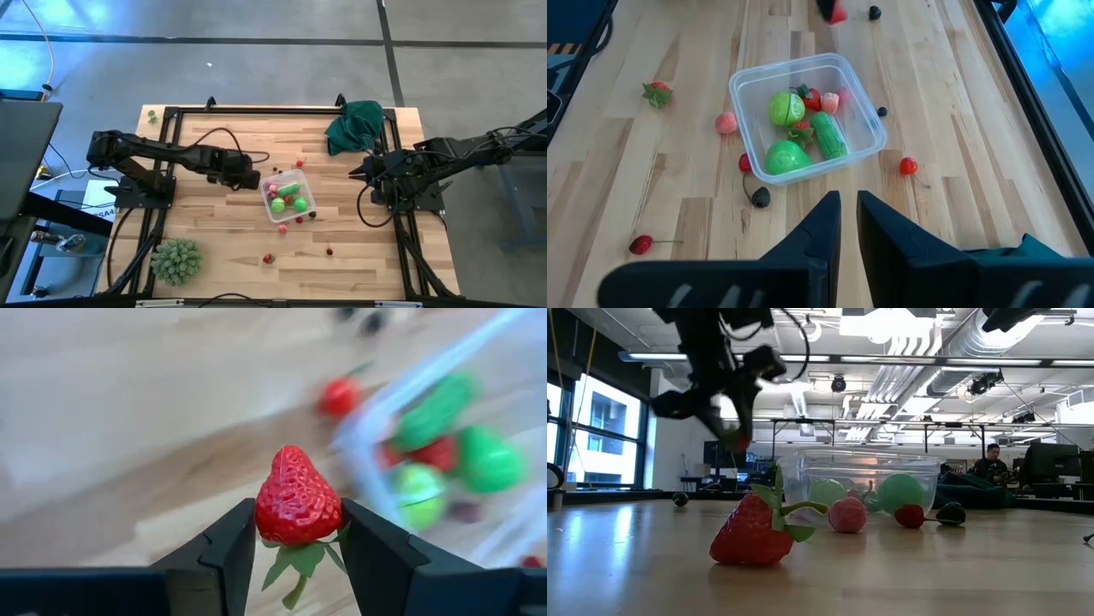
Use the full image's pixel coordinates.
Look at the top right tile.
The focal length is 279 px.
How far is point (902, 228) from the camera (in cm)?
7.3
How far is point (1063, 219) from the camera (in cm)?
39.4
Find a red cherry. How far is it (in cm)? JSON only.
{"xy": [909, 165], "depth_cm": 39.1}
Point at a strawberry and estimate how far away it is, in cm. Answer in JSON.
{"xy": [655, 92], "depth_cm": 39.9}
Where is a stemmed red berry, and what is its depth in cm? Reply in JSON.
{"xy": [641, 245], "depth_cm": 31.4}
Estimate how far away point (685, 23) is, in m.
0.49
